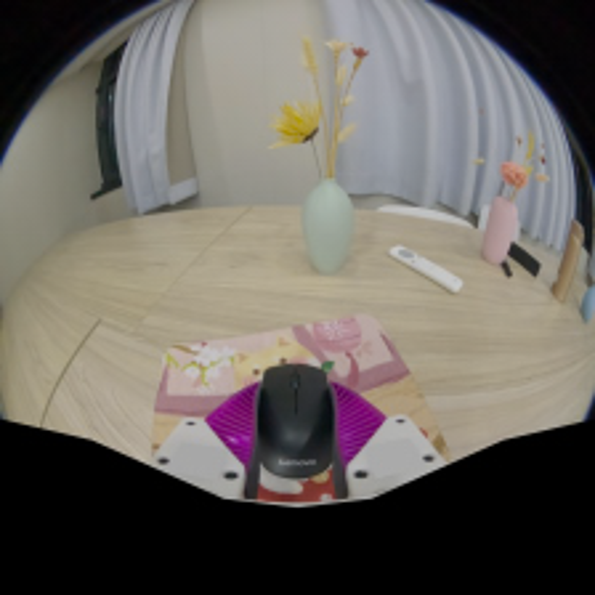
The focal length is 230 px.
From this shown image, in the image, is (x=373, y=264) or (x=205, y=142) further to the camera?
(x=205, y=142)

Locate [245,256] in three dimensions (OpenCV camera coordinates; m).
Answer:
(-0.092, -0.071, 0.401)

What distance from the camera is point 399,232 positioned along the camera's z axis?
18.22 inches

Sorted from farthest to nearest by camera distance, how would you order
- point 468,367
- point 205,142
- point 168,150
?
point 205,142 > point 168,150 > point 468,367

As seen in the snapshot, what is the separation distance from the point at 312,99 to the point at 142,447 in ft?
3.61

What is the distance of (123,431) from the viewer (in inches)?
5.99

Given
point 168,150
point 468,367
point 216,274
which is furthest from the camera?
point 168,150

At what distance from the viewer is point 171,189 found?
32.52 inches

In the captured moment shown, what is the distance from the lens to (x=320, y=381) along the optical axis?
140 millimetres

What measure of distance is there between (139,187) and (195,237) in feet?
2.36

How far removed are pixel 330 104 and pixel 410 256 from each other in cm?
75.8

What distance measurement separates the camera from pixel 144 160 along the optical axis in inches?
29.79

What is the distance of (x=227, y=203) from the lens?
1045 mm

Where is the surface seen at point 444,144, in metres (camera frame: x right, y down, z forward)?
(0.589, -0.609, 0.626)

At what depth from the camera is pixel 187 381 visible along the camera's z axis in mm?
207

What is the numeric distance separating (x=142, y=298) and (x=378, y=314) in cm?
36.0

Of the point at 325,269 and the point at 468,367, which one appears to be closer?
the point at 468,367

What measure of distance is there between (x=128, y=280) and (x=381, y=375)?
0.46 m

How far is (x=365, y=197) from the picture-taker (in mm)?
924

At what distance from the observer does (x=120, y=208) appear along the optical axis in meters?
1.17

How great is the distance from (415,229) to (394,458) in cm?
52.0

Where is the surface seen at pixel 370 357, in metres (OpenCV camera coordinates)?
(0.075, 0.063, 0.227)

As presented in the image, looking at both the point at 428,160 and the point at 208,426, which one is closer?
the point at 208,426
